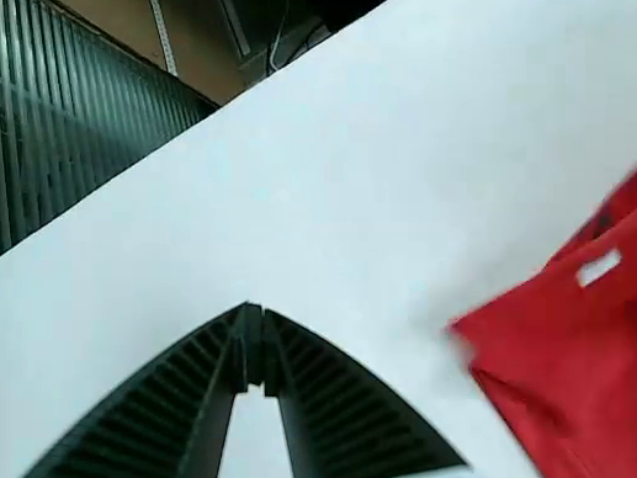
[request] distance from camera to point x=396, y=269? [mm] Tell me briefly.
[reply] Around 312 mm.
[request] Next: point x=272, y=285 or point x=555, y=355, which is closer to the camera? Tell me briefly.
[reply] Point x=555, y=355 is nearer.
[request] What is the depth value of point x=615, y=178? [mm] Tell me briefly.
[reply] The depth is 276 mm.
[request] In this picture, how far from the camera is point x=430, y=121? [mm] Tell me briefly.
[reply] Approximately 327 mm.
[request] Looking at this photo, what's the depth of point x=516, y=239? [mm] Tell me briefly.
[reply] I'd say 289 mm.
